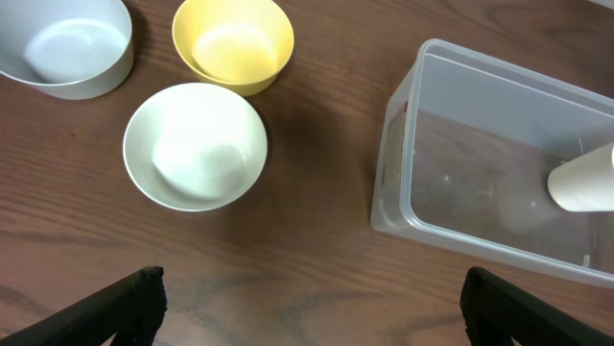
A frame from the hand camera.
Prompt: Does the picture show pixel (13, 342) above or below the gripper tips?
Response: Below.

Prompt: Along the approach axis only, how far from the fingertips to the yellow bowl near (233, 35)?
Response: 32.3 centimeters.

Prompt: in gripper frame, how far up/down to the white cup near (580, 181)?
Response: Down: 8.3 centimeters.

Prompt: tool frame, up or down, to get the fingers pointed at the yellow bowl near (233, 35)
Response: Up.

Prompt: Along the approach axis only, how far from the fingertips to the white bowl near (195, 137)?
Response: 22.5 centimeters.

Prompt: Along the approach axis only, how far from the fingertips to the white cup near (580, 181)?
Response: 22.9 centimeters.

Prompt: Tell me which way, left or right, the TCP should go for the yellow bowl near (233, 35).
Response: Left.

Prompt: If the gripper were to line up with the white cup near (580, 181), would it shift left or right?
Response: Right.

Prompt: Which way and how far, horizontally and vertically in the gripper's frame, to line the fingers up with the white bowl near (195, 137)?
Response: Left: 11.4 centimeters, down: 3.3 centimeters.

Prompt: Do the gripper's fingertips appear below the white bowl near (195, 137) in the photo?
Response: Yes.

